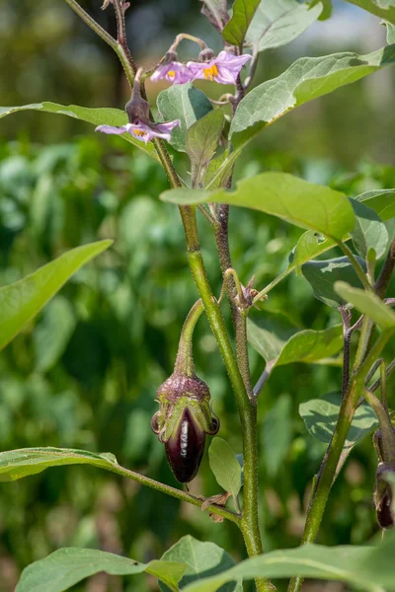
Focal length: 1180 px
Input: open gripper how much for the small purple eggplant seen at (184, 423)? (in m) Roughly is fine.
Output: 0.03 meters wide.
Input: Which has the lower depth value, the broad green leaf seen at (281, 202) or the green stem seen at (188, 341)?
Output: That's the broad green leaf.
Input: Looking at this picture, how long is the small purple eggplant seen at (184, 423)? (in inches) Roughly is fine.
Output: Maybe 2 inches.
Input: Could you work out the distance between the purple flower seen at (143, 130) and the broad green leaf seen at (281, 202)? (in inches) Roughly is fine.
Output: Around 3 inches, point to point.
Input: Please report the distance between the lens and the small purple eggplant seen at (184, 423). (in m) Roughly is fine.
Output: About 0.60 meters from the camera.
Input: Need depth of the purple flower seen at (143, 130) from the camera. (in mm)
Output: That's 558 millimeters.
